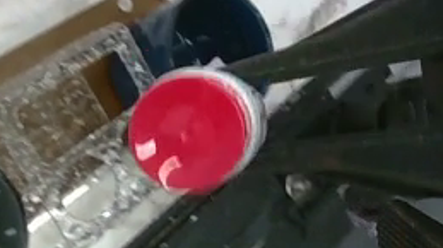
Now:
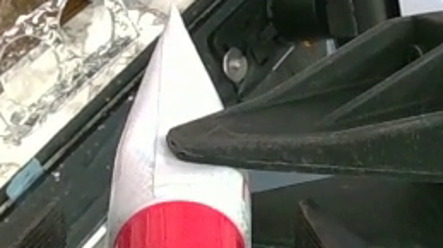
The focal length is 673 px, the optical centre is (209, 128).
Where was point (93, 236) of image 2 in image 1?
out of view
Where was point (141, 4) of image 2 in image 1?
hidden
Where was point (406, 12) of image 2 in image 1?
out of view
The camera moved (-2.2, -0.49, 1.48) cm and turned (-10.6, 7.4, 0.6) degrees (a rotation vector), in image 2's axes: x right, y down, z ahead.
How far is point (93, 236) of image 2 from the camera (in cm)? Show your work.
In image 1: out of view, so can't triangulate
Estimated depth ≈ 51.4 cm
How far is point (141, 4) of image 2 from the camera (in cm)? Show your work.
In image 1: hidden, so can't triangulate
Estimated depth ≈ 53.9 cm
